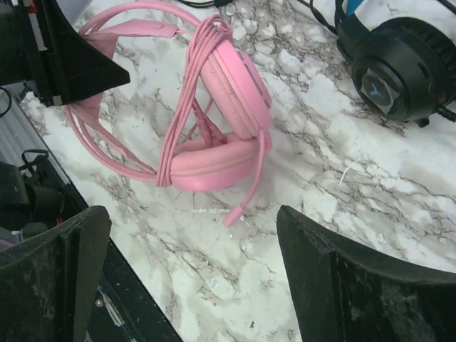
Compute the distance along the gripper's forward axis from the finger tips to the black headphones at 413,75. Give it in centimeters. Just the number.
15.4
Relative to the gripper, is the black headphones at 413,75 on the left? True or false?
false
